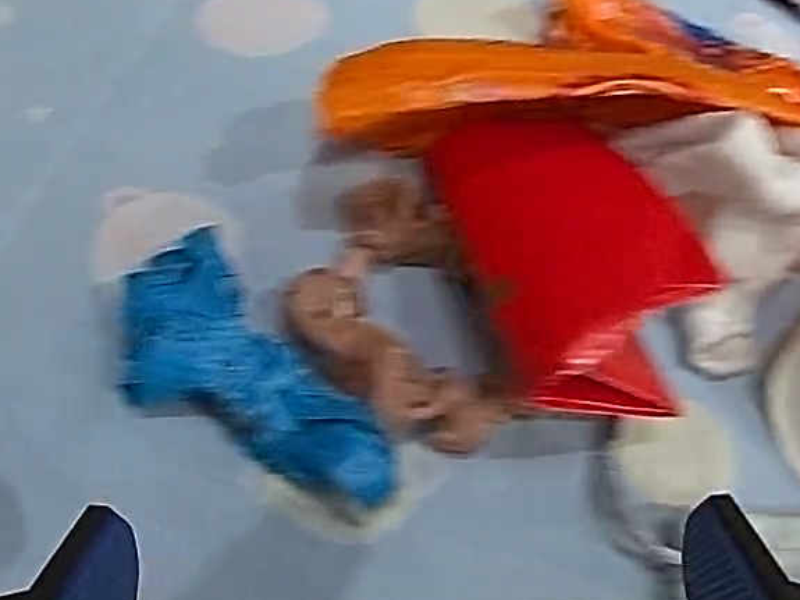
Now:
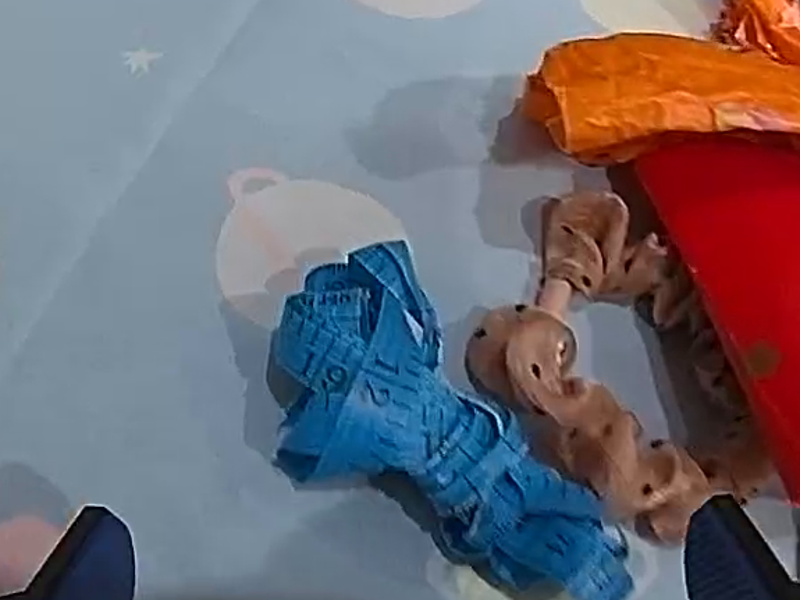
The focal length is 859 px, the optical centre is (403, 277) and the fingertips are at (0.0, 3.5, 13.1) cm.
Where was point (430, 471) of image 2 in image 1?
[225, 390]
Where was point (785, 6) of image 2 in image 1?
[600, 0]
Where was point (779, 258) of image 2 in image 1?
[526, 207]
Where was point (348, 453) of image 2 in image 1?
[163, 380]
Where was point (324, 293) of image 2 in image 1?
[155, 267]
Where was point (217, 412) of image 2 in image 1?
[82, 365]
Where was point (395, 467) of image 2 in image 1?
[198, 387]
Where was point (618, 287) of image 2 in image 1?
[415, 251]
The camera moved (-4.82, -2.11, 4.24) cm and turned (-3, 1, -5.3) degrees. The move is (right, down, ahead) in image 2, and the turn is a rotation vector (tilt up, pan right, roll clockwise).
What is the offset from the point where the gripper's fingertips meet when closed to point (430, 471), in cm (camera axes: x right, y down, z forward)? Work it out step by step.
In image 1: (225, 390)
Lens distortion: small
Without the rotation = (225, 390) rotated by (3, -1, 5.3) degrees = (203, 327)
Parallax in x = 203 - 430 = -227 px
Pixels from centre = 203 - 403 = -200 px
Depth = (focal length · move right - pixels from centre · move ahead) / parallax = (859 · (-4.82) - (-200) · 4.24) / (-227) = (-4140.38 - (-848)) / (-227) = -3292.38 / (-227) = 14.5 cm
Right of the camera = (x - centre x) · depth / focal length = (430 - 403) · 14.5 / 859 = 0.5 cm
Down from the camera = (y - centre y) · depth / focal length = (471 - 277) · 14.5 / 859 = 3.3 cm
Offset = (right, down, depth) - fingertips = (0.5, 3.3, 14.5) - (0.0, 3.5, 13.1) = (0.5, -0.2, 1.4) cm
Between the fingers? maybe
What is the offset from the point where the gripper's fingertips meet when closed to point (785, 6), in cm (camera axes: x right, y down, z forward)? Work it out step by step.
In image 1: (600, 0)
Lens distortion: too large to triangulate
Depth ≈ 25.0 cm
Right of the camera ≈ 12.4 cm
Down from the camera ≈ -8.8 cm
Offset = (right, down, depth) - fingertips = (12.4, -8.8, 25.0) - (0.0, 3.5, 13.1) = (12.4, -12.3, 11.9) cm
Between the fingers? no
